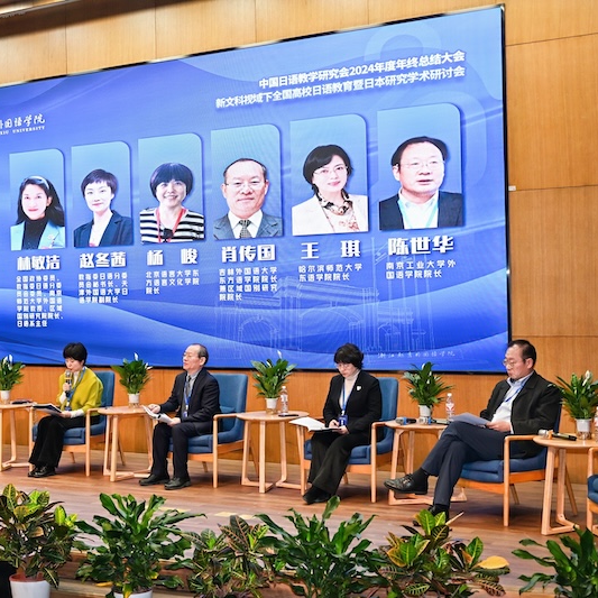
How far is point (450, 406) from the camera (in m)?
8.291
